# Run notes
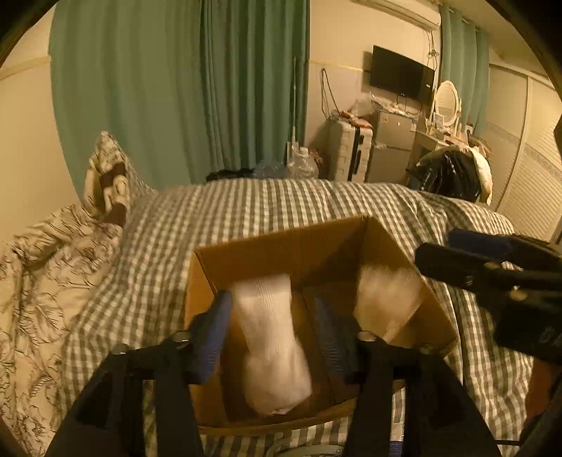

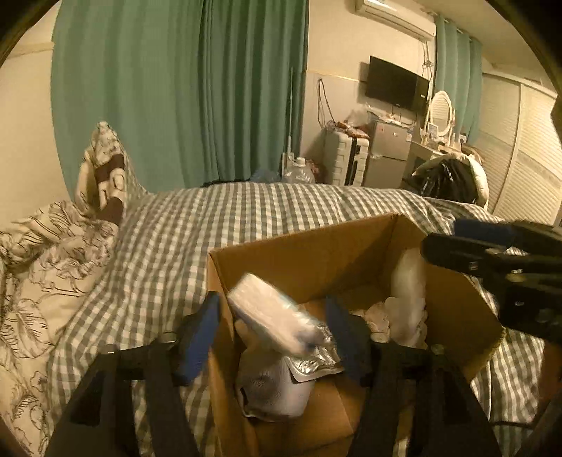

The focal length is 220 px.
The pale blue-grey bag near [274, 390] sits 13 cm from the camera.
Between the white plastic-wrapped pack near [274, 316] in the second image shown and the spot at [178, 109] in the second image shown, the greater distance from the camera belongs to the spot at [178, 109] in the second image shown.
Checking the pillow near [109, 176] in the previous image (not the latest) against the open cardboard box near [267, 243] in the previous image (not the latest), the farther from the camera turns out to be the pillow.
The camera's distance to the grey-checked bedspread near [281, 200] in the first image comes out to 44 cm.
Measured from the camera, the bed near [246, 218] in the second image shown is 37 cm away.
